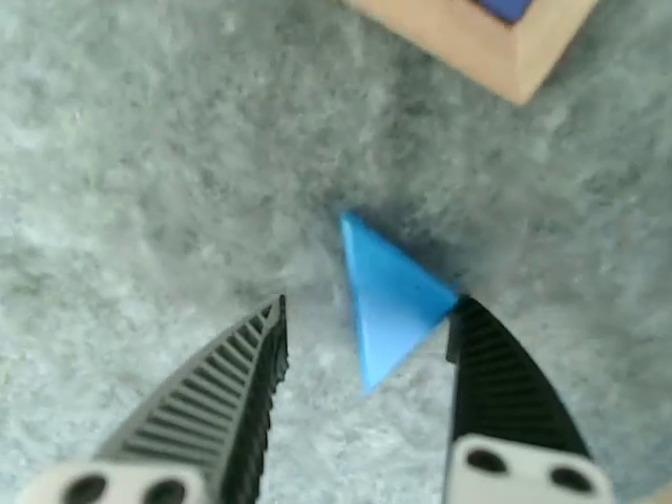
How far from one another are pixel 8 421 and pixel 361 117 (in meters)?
0.14

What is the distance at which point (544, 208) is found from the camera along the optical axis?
112mm

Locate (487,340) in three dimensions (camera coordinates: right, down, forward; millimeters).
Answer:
(34, 19, 104)

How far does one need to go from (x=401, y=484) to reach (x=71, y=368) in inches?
4.15

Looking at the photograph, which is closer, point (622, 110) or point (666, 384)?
point (622, 110)

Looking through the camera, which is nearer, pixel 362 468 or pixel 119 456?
pixel 119 456

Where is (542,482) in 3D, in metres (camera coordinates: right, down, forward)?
(0.030, 0.033, 0.070)

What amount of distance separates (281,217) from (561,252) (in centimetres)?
6.9

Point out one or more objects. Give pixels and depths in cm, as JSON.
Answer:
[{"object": "light blue triangle", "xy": [389, 296], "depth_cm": 11.5}]

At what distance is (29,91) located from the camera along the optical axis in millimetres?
103

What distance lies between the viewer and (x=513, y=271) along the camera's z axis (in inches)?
4.68

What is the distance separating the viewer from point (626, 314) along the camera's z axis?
0.405ft

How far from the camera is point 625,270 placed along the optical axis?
0.388ft

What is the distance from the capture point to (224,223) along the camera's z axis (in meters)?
0.12

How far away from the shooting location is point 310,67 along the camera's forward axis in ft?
0.33

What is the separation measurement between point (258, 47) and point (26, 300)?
0.296 feet

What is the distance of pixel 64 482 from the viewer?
0.07 meters

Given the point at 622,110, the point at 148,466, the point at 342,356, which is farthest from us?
the point at 342,356
